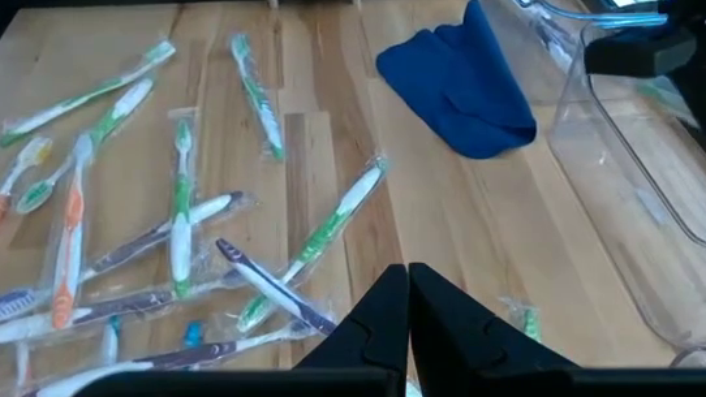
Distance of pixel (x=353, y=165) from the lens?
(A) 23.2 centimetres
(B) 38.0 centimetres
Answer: B
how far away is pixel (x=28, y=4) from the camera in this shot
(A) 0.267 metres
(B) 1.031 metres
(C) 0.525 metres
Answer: C
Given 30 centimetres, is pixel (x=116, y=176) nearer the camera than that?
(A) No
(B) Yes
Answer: A
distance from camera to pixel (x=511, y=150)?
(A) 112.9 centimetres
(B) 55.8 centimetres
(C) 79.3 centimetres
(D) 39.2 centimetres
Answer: D
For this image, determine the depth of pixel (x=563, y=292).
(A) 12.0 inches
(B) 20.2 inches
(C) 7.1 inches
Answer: A
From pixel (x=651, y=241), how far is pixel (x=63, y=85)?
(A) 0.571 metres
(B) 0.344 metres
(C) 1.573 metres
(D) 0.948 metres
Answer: A
